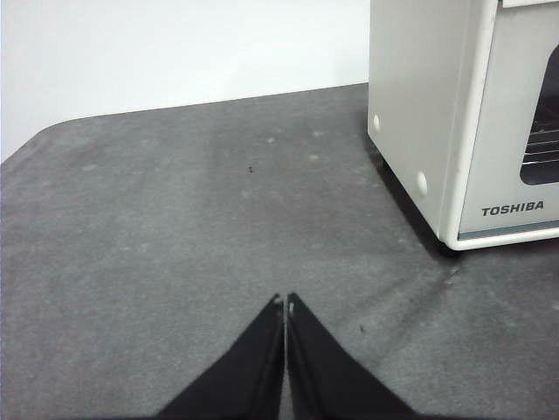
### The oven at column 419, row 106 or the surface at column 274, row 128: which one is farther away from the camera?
The surface at column 274, row 128 sits farther back.

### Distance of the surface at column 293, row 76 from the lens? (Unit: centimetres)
That's 69.1 centimetres.

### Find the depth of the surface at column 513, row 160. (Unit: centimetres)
Approximately 23.9 centimetres.

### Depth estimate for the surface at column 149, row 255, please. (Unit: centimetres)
Its depth is about 34.5 centimetres.

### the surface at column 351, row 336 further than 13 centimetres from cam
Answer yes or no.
Yes.

